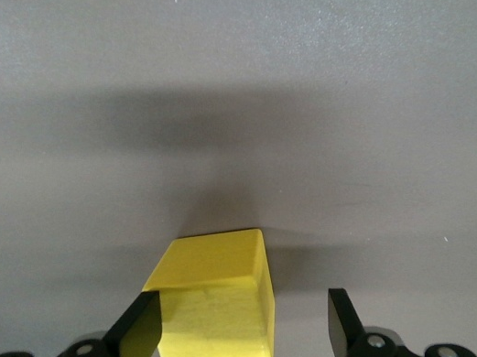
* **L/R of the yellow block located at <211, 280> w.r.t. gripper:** left
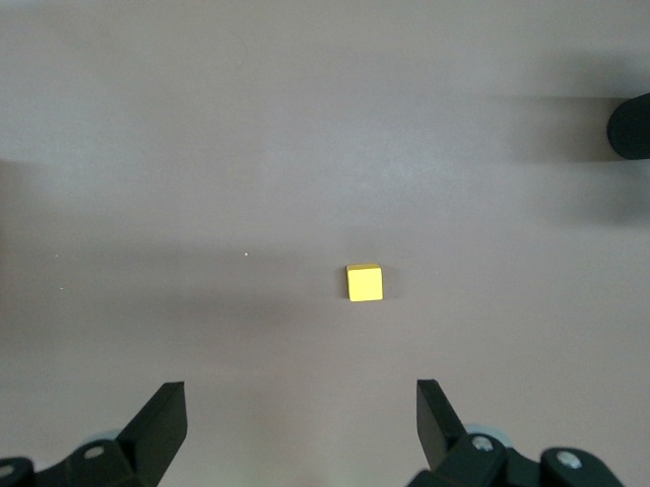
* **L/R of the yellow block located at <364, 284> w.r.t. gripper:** right
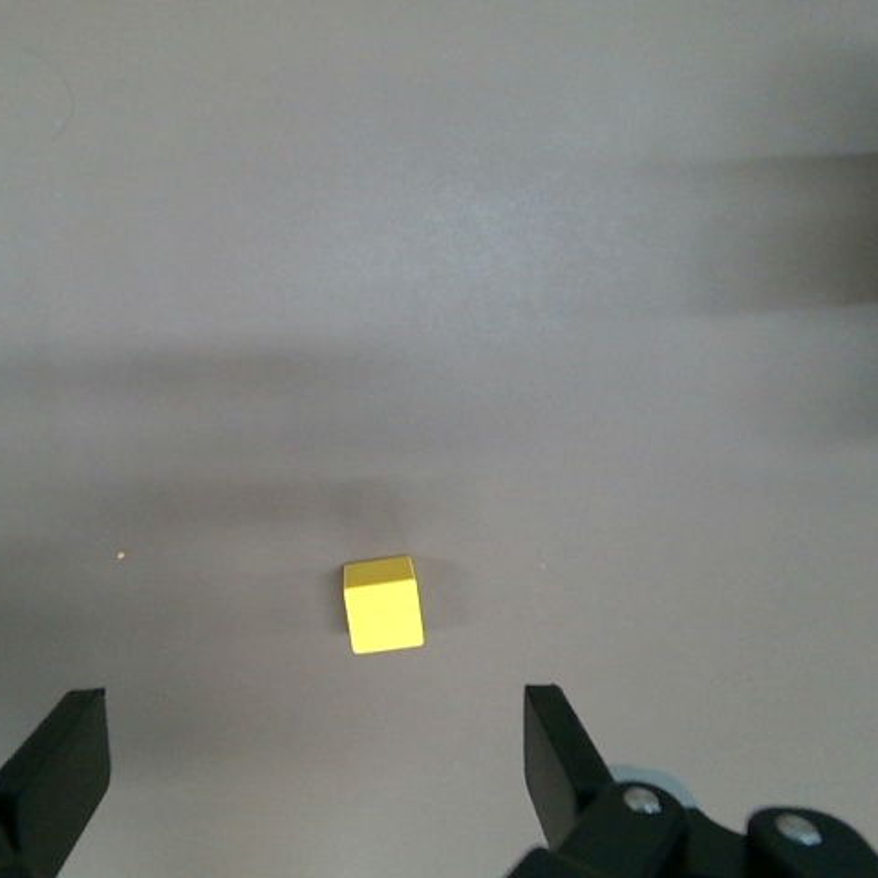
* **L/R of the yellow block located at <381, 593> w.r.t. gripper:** right
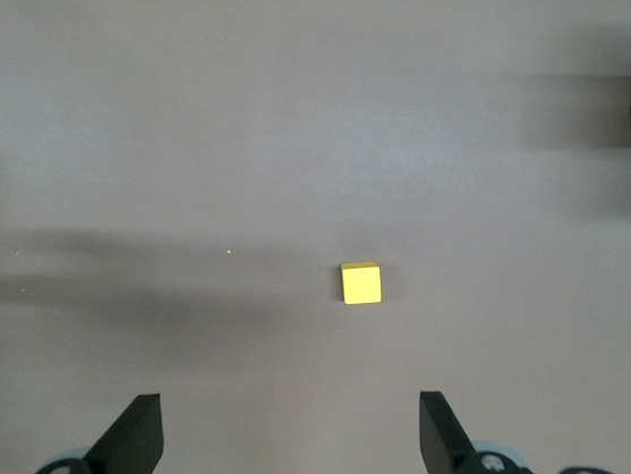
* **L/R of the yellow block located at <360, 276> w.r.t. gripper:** right
